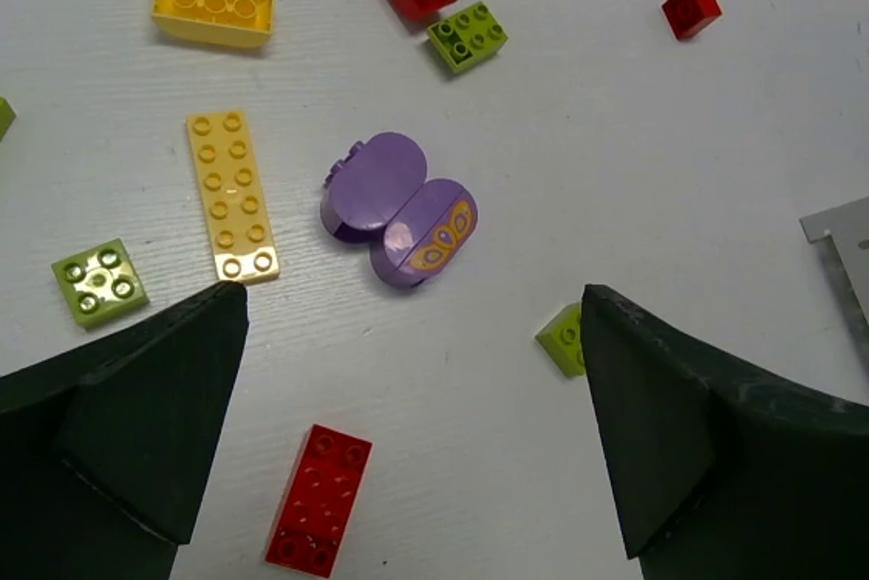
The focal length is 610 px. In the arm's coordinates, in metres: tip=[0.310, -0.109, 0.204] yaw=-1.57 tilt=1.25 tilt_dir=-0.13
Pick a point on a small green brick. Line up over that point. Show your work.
Small green brick: pixel (466, 37)
Spot straight below the gripper: (298, 374)
Error right in the picture ≈ 0.087 m
Error up in the picture ≈ 0.213 m
Picture right, in the arm's axes = (cos(yaw), sin(yaw)) = (cos(-1.57), sin(-1.57)) = (0.001, -1.000)
Picture up, in the arm's axes = (-sin(yaw), cos(yaw)) = (1.000, 0.001)
Move = error right × picture right + error up × picture up = 0.087 × (0.001, -1.000) + 0.213 × (1.000, 0.001) = (0.213, -0.087) m
Target = tip + move = (0.310, -0.109) + (0.213, -0.087) = (0.523, -0.196) m
Distance to move = √(0.213² + (-0.087)²) = 0.230 m
Lined up already (within 0.02 m)? 0.230 ≥ 0.02, so no
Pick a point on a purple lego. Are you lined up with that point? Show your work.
Purple lego: pixel (418, 223)
Spot straight below the gripper: (298, 374)
Error right in the picture ≈ 0.054 m
Error up in the picture ≈ 0.079 m
Picture right, in the arm's axes = (cos(yaw), sin(yaw)) = (cos(-1.57), sin(-1.57)) = (0.001, -1.000)
Picture up, in the arm's axes = (-sin(yaw), cos(yaw)) = (1.000, 0.001)
Move = error right × picture right + error up × picture up = 0.054 × (0.001, -1.000) + 0.079 × (1.000, 0.001) = (0.079, -0.054) m
Target = tip + move = (0.310, -0.109) + (0.079, -0.054) = (0.389, -0.163) m
Distance to move = √(0.079² + (-0.054)²) = 0.096 m
Lined up (within 0.02 m)? 0.096 ≥ 0.02, so no
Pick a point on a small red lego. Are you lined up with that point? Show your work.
Small red lego: pixel (325, 484)
Spot straight below the gripper: (298, 374)
Error right in the picture ≈ 0.015 m
Error up in the picture ≈ -0.053 m
Picture right, in the arm's axes = (cos(yaw), sin(yaw)) = (cos(-1.57), sin(-1.57)) = (0.001, -1.000)
Picture up, in the arm's axes = (-sin(yaw), cos(yaw)) = (1.000, 0.001)
Move = error right × picture right + error up × picture up = 0.015 × (0.001, -1.000) + (-0.053) × (1.000, 0.001) = (-0.053, -0.015) m
Target = tip + move = (0.310, -0.109) + (-0.053, -0.015) = (0.257, -0.124) m
Distance to move = √((-0.053)² + (-0.015)²) = 0.055 m
Lined up (within 0.02 m)? 0.055 ≥ 0.02, so no
